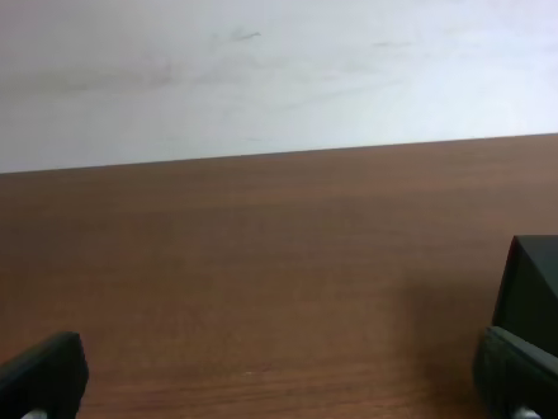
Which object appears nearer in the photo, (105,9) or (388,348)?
(388,348)

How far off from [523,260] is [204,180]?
409 mm

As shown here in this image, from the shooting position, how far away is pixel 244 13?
536 millimetres

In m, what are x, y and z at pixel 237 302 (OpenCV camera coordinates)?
(-0.035, 0.080, 0.357)

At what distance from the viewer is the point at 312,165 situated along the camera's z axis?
1.913 feet

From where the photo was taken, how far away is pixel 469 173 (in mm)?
528

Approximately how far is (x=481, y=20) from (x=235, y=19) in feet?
1.07

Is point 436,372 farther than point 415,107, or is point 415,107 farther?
point 415,107

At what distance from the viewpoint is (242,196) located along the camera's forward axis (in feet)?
1.72

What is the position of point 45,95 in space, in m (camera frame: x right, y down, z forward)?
(-0.337, -0.164, 0.591)

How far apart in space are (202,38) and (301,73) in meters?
0.14

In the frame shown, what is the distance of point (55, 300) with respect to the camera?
379mm

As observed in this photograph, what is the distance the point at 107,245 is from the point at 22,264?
0.09 meters

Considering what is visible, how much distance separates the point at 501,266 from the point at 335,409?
0.21 metres

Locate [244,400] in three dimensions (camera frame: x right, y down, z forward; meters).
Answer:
(-0.023, 0.128, 0.276)

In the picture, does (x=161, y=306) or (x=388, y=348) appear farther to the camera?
(x=161, y=306)

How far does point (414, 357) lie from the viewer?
29.5 centimetres

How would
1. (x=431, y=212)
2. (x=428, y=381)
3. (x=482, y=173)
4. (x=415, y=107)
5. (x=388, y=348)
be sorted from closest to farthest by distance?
(x=428, y=381)
(x=388, y=348)
(x=431, y=212)
(x=482, y=173)
(x=415, y=107)

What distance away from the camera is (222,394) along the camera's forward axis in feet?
0.93

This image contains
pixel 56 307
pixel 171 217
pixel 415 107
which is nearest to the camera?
pixel 56 307

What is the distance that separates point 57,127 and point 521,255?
2.036 ft

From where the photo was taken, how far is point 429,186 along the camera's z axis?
510mm

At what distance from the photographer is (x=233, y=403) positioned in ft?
0.91
